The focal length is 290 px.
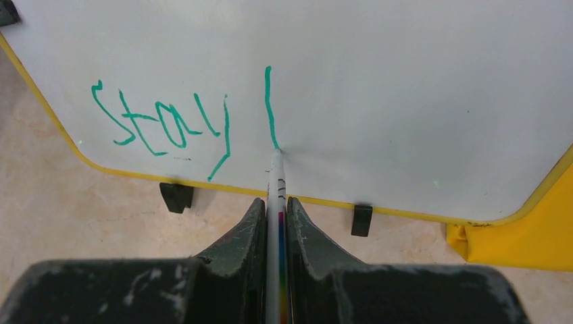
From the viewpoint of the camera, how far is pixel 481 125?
16.2 centimetres

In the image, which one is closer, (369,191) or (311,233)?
(311,233)

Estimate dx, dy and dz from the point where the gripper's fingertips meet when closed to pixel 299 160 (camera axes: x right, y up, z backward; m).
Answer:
(0.013, 0.023, -0.060)

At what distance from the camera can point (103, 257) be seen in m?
0.271

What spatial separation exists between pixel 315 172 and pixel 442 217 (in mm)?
100

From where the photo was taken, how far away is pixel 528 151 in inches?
6.54

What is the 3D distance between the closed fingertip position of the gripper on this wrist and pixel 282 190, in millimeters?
10

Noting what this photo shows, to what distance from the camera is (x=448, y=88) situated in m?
0.153

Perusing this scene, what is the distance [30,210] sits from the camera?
0.291 m

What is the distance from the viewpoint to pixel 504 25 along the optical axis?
0.129m

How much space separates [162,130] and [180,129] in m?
0.015

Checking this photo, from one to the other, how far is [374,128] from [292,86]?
0.056 meters

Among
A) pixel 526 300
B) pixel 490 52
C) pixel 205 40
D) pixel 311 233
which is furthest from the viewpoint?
pixel 526 300

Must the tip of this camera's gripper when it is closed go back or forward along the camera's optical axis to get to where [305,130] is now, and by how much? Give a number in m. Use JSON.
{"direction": "forward", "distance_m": 0.042}

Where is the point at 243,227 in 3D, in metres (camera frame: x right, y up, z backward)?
(-0.015, -0.022, -0.099)

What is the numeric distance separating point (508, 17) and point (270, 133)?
0.452ft

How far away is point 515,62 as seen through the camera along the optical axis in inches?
5.42

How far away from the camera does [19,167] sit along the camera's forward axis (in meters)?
0.302

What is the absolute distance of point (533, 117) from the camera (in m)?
0.153

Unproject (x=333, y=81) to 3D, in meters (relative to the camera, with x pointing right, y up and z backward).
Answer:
(0.026, 0.047, -0.165)

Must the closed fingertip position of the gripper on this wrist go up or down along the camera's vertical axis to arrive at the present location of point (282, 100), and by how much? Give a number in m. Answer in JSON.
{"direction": "up", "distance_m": 0.059}

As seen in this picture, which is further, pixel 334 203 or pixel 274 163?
pixel 334 203

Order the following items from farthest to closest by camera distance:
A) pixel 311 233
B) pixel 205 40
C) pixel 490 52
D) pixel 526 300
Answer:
pixel 526 300 > pixel 205 40 > pixel 490 52 > pixel 311 233

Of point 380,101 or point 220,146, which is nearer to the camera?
point 380,101

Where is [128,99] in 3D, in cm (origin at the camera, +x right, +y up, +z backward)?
(-11.2, 4.6, -20.6)

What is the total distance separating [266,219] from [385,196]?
0.130 metres

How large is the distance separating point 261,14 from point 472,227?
0.204 metres
